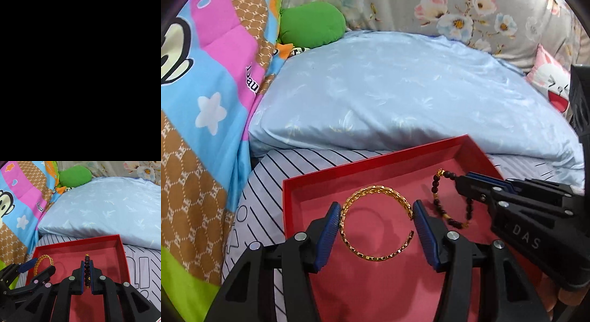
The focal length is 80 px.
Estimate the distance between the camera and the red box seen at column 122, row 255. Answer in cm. 13.6 cm.
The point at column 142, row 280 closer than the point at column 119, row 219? Yes.
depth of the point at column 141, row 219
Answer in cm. 16.6 cm.
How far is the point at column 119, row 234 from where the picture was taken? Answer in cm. 16.6 cm.
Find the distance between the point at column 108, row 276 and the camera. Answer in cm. 14.4 cm.
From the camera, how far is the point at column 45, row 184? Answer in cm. 34.6 cm.
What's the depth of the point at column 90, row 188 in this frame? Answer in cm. 44.0 cm.
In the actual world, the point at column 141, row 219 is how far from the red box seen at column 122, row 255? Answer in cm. 13.5 cm.
